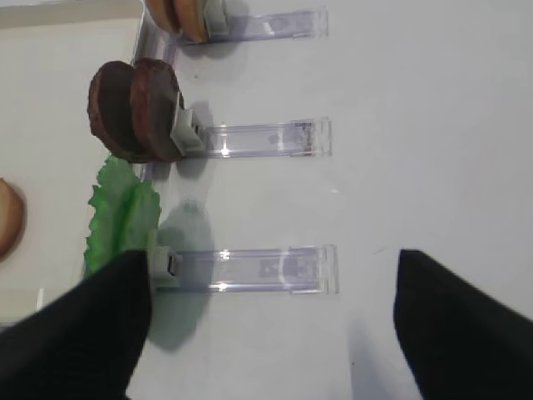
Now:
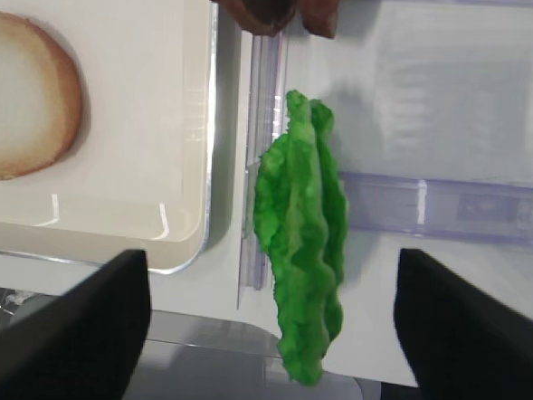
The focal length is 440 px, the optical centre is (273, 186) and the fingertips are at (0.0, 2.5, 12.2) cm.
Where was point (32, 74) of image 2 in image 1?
out of view
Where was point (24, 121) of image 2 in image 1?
out of view
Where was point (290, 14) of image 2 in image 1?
[147, 154]
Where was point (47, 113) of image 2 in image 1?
out of view
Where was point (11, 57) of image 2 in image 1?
out of view
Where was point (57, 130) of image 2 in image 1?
out of view
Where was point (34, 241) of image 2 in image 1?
out of view
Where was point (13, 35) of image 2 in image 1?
out of view
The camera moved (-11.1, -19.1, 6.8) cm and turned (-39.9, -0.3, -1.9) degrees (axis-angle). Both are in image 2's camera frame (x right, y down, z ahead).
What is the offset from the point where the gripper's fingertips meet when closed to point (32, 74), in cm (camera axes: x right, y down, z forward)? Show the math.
Same point in image 1: out of view, so can't triangulate
Depth by eye ≈ 24.8 cm
Right of the camera ≈ -13.4 cm
Down from the camera ≈ -6.3 cm
Offset = (right, down, depth) − fingertips = (-13.4, -6.3, 24.8) − (0.0, 2.5, 12.2) = (-13.4, -8.8, 12.6) cm
Would the fingertips close on that exact spot? no
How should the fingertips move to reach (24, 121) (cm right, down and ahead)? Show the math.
Same point in image 1: out of view, so can't triangulate
Depth by eye ≈ 25.4 cm
Right of the camera ≈ -14.2 cm
Down from the camera ≈ -3.7 cm
Offset = (right, down, depth) − fingertips = (-14.2, -3.7, 25.4) − (0.0, 2.5, 12.2) = (-14.2, -6.2, 13.2) cm
Would the fingertips close on that exact spot? no
